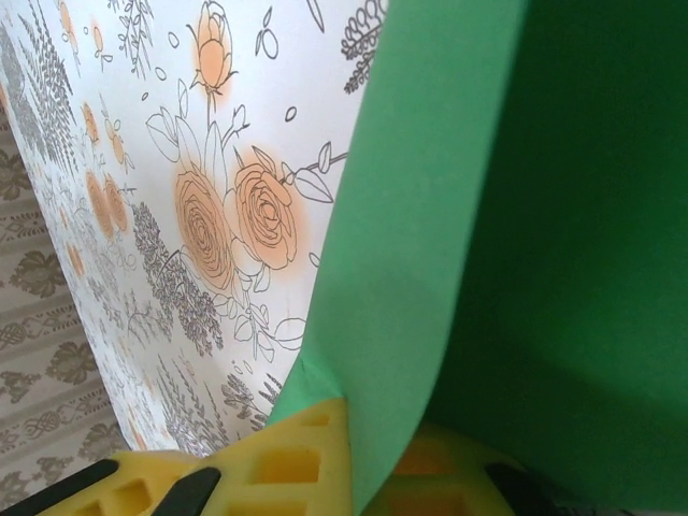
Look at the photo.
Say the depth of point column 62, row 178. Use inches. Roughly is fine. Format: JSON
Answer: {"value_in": 12}
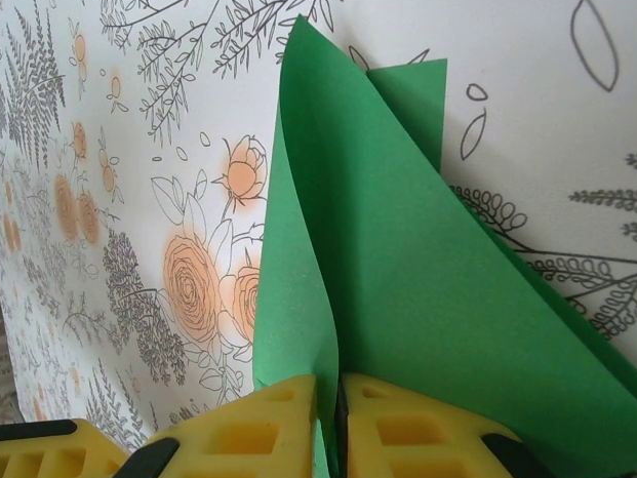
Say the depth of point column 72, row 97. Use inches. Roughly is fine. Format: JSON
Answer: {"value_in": 8}
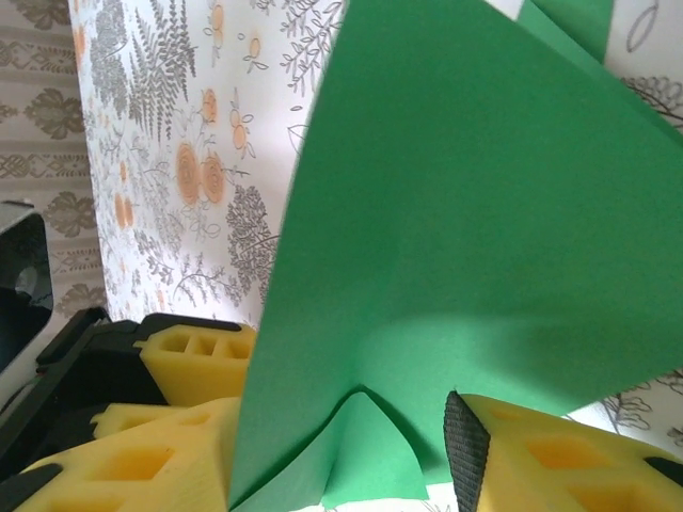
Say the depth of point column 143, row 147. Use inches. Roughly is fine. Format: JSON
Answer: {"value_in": 13}
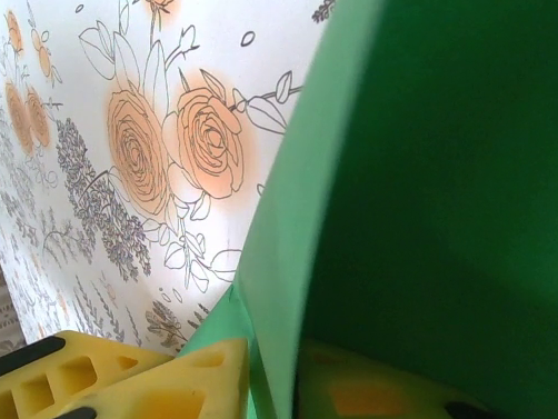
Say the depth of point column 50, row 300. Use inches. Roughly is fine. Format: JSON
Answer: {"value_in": 13}
